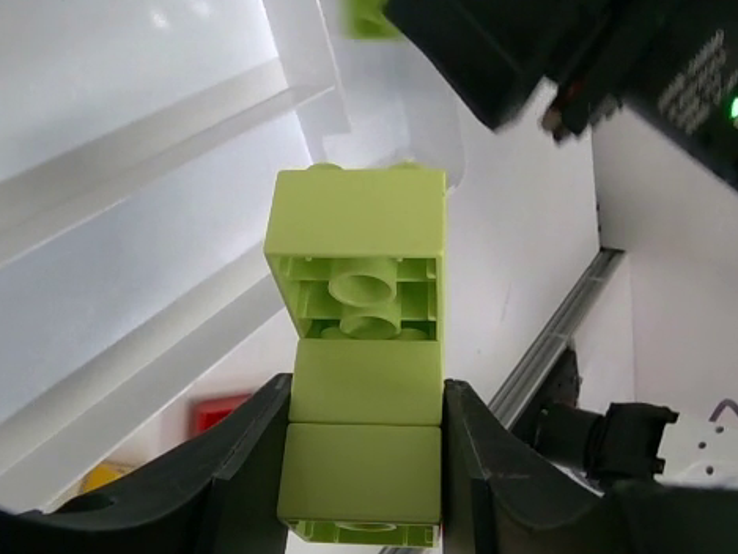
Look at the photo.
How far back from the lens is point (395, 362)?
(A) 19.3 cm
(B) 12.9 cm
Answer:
B
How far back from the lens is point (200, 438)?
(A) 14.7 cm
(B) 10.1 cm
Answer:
B
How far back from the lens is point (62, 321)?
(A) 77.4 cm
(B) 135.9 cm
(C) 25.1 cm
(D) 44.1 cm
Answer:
C
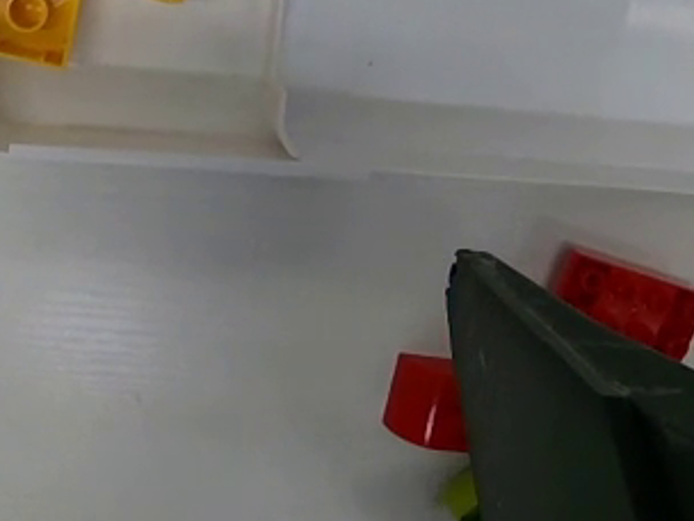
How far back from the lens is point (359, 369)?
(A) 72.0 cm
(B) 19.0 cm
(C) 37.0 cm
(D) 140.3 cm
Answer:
C
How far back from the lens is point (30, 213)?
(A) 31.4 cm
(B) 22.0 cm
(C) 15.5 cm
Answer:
A
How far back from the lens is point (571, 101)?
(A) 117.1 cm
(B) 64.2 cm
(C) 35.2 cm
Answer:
C
